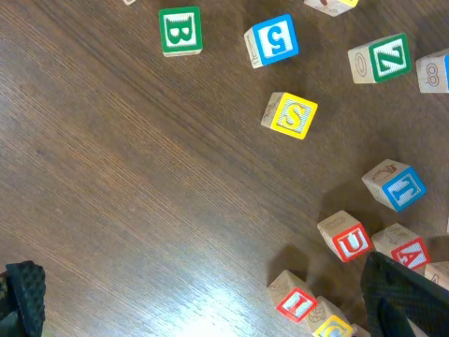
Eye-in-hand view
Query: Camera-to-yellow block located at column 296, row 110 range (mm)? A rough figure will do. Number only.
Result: 240
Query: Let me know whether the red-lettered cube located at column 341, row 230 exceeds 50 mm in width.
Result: No.
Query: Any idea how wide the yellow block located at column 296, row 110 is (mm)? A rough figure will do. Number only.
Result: 30
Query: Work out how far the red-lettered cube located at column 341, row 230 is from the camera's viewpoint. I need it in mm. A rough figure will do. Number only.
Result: 271
